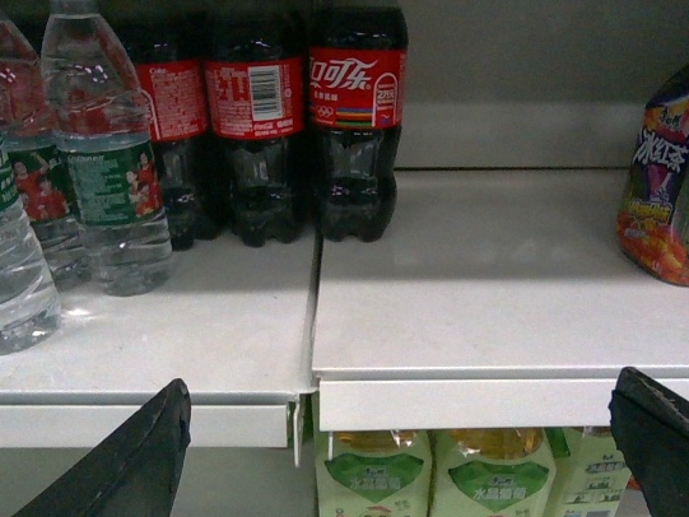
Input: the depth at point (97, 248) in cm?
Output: 37.1
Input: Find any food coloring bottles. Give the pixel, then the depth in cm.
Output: not in view
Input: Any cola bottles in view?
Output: yes
